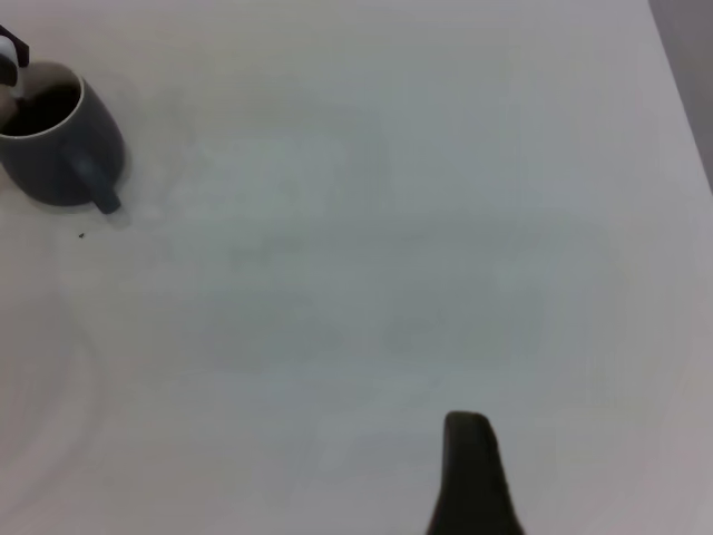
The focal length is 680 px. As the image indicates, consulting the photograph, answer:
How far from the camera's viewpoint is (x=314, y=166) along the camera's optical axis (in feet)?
1.95

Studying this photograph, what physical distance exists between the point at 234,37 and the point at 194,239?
238 millimetres

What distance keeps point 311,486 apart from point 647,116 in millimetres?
440

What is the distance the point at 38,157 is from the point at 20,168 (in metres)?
0.02

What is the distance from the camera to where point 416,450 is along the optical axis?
468 mm

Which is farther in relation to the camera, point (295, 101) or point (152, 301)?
point (295, 101)

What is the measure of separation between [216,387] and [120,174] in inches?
8.60

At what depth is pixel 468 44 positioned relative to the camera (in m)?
0.67

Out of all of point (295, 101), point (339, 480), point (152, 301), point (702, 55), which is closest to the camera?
point (339, 480)

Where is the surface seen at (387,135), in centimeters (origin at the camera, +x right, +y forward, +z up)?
(3.3, 61.1, 12.4)

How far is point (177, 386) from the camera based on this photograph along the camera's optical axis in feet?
1.62

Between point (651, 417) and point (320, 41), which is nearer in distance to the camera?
point (651, 417)

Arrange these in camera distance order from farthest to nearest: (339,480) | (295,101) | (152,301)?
(295,101) > (152,301) > (339,480)

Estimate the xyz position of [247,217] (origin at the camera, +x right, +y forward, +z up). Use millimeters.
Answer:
(-86, 568, 46)

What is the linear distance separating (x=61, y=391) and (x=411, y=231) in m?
0.29

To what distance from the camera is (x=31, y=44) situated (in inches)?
26.60

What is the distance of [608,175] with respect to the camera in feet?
1.92

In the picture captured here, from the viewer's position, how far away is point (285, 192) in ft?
1.91

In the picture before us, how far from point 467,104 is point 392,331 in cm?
24.3

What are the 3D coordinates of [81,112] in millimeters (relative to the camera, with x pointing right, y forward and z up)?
(-203, 517, 122)

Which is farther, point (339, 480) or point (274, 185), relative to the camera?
point (274, 185)

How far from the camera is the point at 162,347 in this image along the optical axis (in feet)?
1.67

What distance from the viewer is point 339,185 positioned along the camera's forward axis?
584mm
